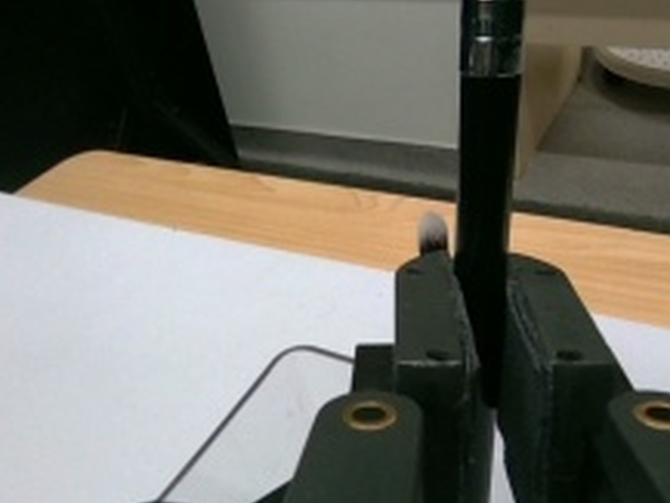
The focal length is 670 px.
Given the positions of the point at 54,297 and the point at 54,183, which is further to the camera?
the point at 54,183

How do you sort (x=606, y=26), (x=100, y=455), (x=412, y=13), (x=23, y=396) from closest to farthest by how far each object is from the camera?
(x=100, y=455)
(x=23, y=396)
(x=606, y=26)
(x=412, y=13)

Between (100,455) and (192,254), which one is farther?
(192,254)

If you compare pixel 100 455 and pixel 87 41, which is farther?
pixel 87 41

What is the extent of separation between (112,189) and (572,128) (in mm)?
1370

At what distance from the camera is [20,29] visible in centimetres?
129.2

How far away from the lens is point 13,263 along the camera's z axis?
43.5 cm

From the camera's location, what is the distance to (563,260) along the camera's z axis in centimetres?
36.0

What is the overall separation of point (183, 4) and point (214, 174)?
1022mm

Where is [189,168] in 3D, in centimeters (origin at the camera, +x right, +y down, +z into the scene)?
(-11.0, -6.4, 53.7)

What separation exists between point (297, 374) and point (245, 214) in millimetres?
301

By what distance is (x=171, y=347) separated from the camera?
34.3 centimetres

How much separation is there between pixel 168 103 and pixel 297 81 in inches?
11.61

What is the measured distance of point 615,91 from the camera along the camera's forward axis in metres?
1.748

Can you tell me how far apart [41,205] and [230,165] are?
112.4 centimetres

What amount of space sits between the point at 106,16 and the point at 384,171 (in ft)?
2.175

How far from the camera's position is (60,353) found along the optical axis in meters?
0.357

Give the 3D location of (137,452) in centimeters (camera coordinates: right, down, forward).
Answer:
(-8.2, 8.5, 29.3)

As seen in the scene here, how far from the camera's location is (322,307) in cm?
34.3

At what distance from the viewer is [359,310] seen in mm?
334

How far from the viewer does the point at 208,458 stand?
15.4 centimetres

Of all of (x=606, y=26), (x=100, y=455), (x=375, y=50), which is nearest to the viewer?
(x=100, y=455)

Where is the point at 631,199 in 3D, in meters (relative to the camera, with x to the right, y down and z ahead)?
(0.629, -0.112, 1.362)
